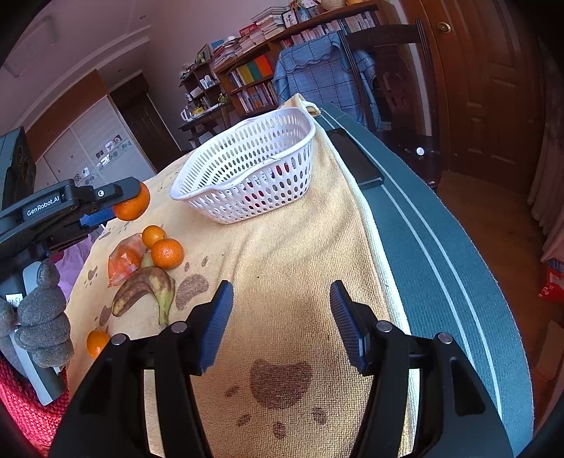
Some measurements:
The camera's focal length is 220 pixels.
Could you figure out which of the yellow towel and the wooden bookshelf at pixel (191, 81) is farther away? That would be the wooden bookshelf.
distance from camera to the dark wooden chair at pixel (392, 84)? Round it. Roughly 70 centimeters from the viewpoint.
